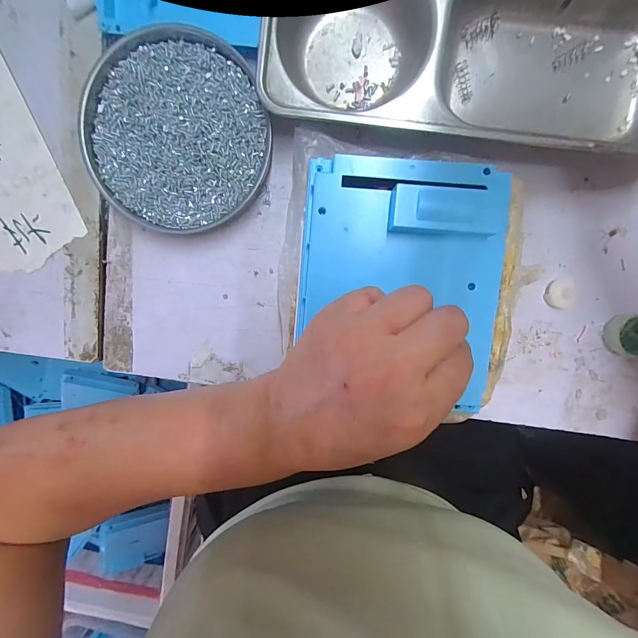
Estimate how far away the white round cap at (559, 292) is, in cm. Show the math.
Endpoints: (543, 294), (574, 294)
Physical size ~ 2.5 cm
Apparent size = 574 - 543 = 31 px
Focal length ~ 340 px
Distance from the camera = focal length * physical size / apparent size = 340 * 2.5 / 31 = 27.4 cm
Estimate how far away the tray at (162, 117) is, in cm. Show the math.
Endpoints: (175, 24), (175, 234)
Physical size ~ 15.6 cm
Apparent size = 234 - 24 = 210 px
Distance from the camera = focal length * physical size / apparent size = 340 * 15.6 / 210 = 25.3 cm
